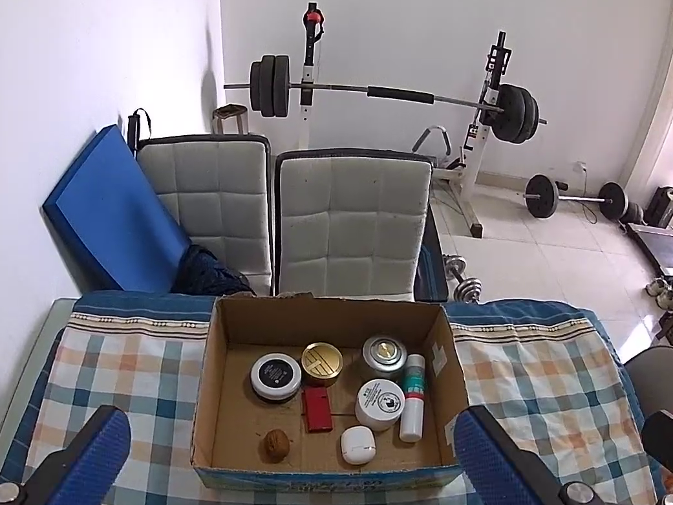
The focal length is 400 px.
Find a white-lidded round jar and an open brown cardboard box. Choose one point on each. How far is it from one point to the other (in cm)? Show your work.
White-lidded round jar: pixel (379, 403), depth ~ 51.7 cm
Open brown cardboard box: pixel (216, 357), depth ~ 54.9 cm
Difference in the image plane ~ 23.5 cm
Depth difference = 54.9 - 51.7 = 3.2 cm
Straight-line distance = sqrt(difference in the image plane**2 + depth difference**2) = sqrt(23.5**2 + 3.2**2) = 23.7 cm
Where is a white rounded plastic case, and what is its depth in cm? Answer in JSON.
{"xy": [357, 445], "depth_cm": 49.2}
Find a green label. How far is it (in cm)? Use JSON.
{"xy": [412, 399], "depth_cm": 53.0}
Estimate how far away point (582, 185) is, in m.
2.296
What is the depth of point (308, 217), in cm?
96.6
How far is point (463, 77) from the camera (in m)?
1.889
